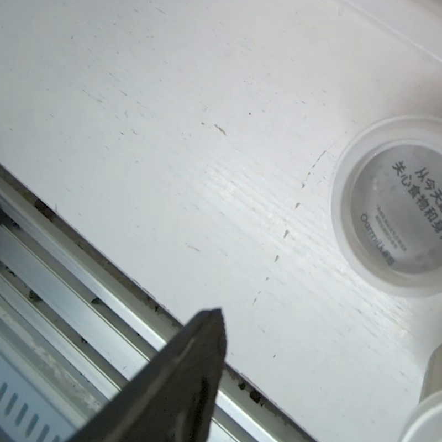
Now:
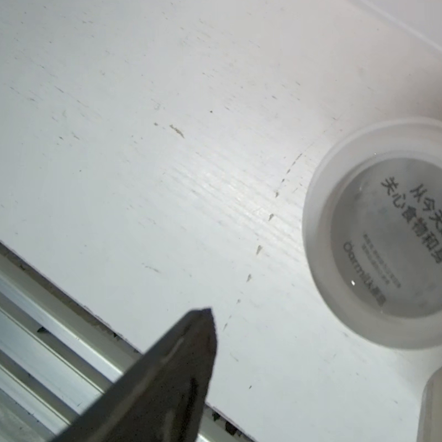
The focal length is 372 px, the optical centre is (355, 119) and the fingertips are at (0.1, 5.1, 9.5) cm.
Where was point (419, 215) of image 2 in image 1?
[422, 193]
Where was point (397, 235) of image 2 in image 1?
[404, 208]
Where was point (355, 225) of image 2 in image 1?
[370, 200]
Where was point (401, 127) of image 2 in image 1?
[409, 121]
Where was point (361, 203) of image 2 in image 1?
[375, 182]
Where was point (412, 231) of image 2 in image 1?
[416, 206]
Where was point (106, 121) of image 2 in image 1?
[161, 120]
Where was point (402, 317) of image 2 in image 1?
[407, 273]
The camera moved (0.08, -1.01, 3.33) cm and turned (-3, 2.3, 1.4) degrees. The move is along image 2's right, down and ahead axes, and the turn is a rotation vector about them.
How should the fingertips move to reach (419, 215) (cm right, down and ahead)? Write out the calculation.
Same point in image 1: (422, 193)
Lens distortion: small
Corrected for the turn = (422, 193) rotated by (3, -2.3, -1.4) degrees = (408, 171)
Shift in y = 171 - 215 = -44 px
Pixels from centre = 171 - 119 = 52 px
Depth = (focal length * move down - pixels from centre * move ahead) / shift = (372 * (-1.01) - 52 * 3.33) / (-44) = (-375.72 - 173.16) / (-44) = -548.88 / (-44) = 12.5 cm
Right of the camera ~ 2.1 cm
Down from the camera ~ 3.0 cm
From the fingertips = (right, down, depth) - fingertips = (2.1, 3.0, 12.5) - (0.1, 5.1, 9.5) = (2.0, -2.1, 3.0) cm
Is that point where the fingertips would close? no
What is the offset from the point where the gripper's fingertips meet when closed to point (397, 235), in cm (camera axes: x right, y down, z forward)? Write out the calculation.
Same point in image 1: (404, 208)
Lens distortion: small
Corrected for the turn = (404, 208) rotated by (3, -2.3, -1.4) degrees = (390, 186)
Shift in y = 186 - 235 = -49 px
Pixels from centre = 186 - 119 = 67 px
Depth = (focal length * move down - pixels from centre * move ahead) / shift = (372 * (-1.01) - 67 * 3.33) / (-49) = (-375.72 - 223.11) / (-49) = -598.83 / (-49) = 12.2 cm
Right of the camera ~ 1.4 cm
Down from the camera ~ 3.5 cm
From the fingertips = (right, down, depth) - fingertips = (1.4, 3.5, 12.2) - (0.1, 5.1, 9.5) = (1.3, -1.6, 2.7) cm
Is that point where the fingertips would close? no
